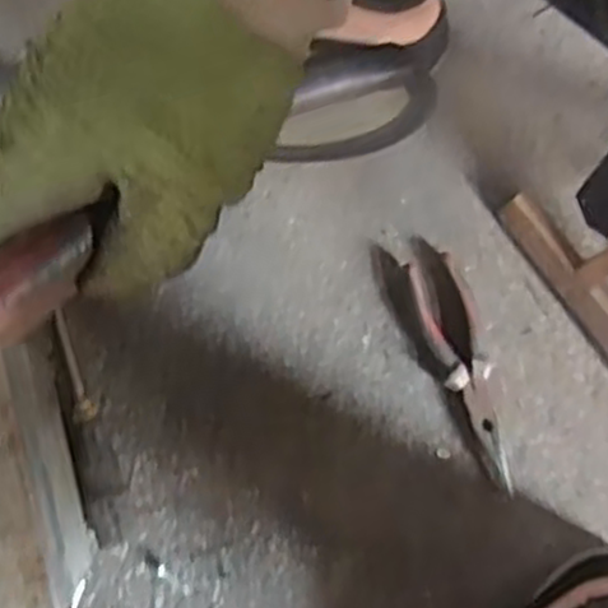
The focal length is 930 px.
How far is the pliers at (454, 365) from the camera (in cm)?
75.7
